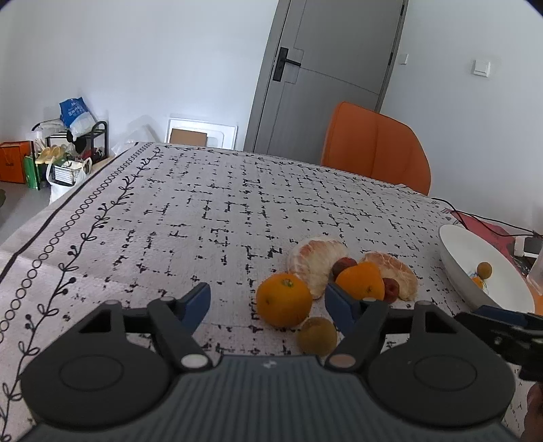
Quick check: width of the small orange fruit @ column 283, row 296?

3.8 centimeters

Which is closest to the camera between the small brown fruit @ column 391, row 284 and the small orange fruit @ column 283, row 296?

The small orange fruit

